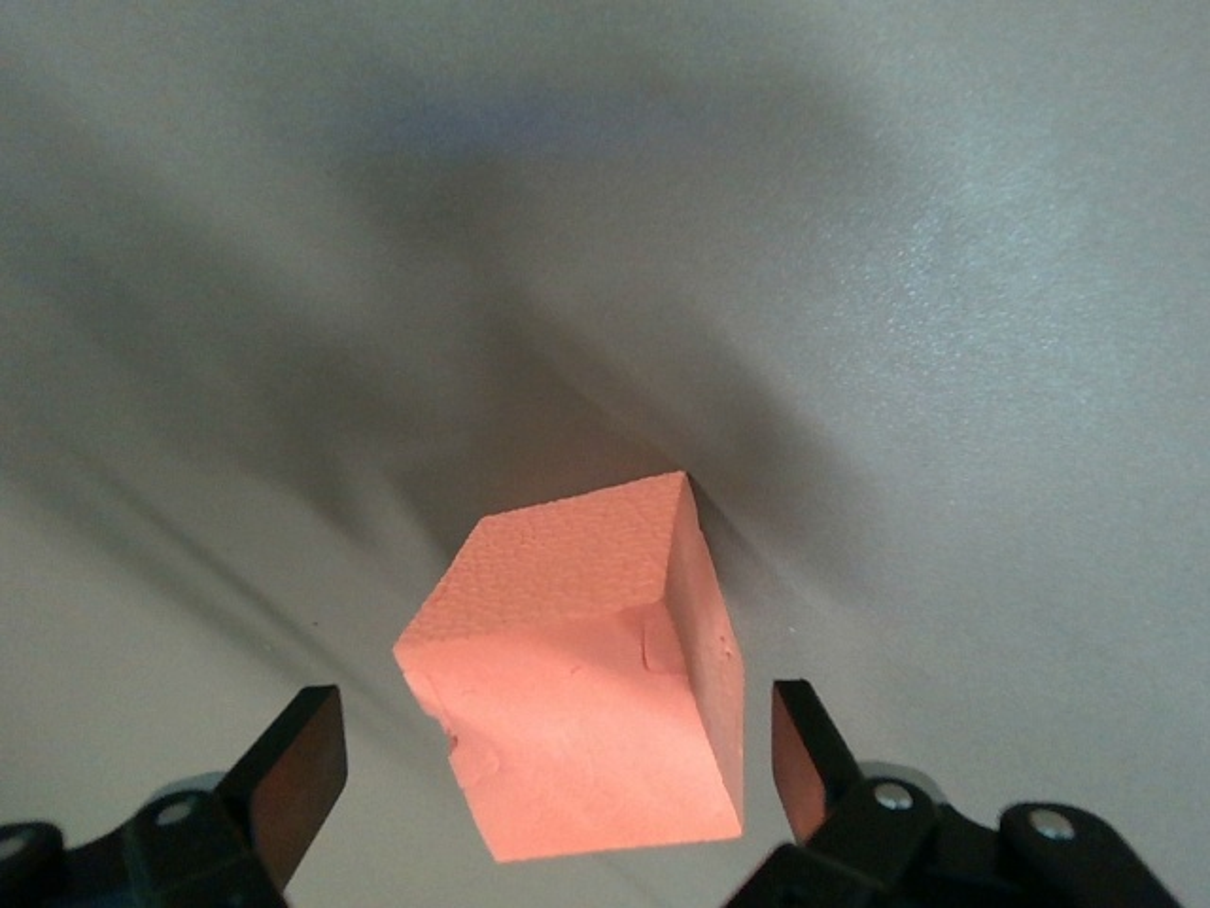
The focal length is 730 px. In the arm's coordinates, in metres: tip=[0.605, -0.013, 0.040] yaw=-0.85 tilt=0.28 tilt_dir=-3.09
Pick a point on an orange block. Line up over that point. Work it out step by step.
Orange block: pixel (577, 670)
Going straight down, the gripper lands at: (561, 723)
Offset right in the picture: about 0.007 m
Offset up in the picture: about 0.023 m
Picture right, in the arm's axes = (cos(yaw), sin(yaw)) = (cos(-0.85), sin(-0.85)) = (0.660, -0.751)
Picture up, in the arm's axes = (-sin(yaw), cos(yaw)) = (0.751, 0.660)
Move = offset right * picture right + offset up * picture up = 0.007 * (0.660, -0.751) + 0.023 * (0.751, 0.660) = (0.022, 0.010) m
Goal = tip + move = (0.605, -0.013) + (0.022, 0.010) = (0.627, -0.003) m
Distance to move = sqrt(0.022^2 + 0.010^2) = 0.024 m
Already lined up (within 0.02 m)? 0.024 >= 0.02, so no
